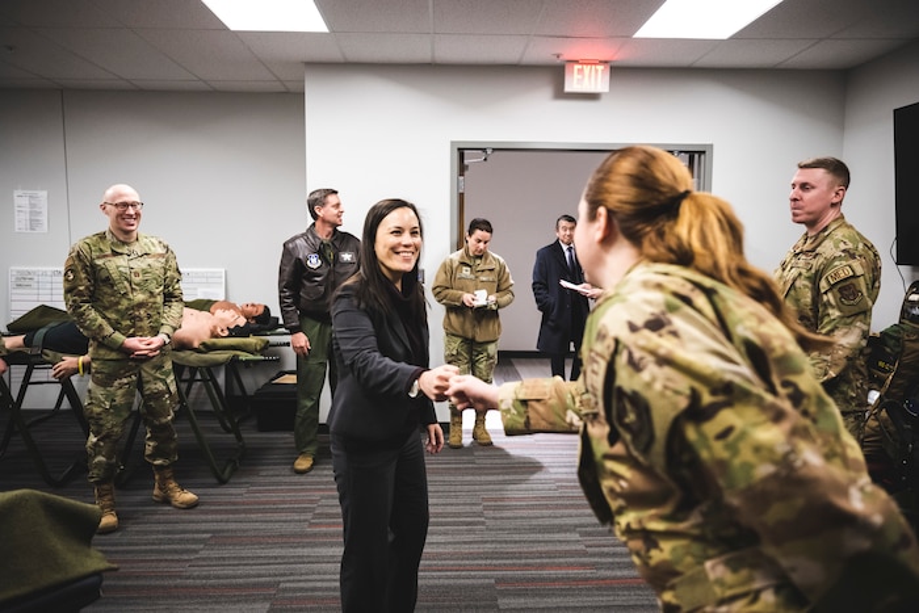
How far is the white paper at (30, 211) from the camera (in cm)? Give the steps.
Edge pixels: (30, 190), (30, 232)
Physical size ≈ 36.1 cm
Size in the image = 232 - 190 = 42 px
Focal length ≈ 570 px
Distance from the camera = focal length * physical size / size in the image = 570 * 36.1 / 42 = 489.9 cm
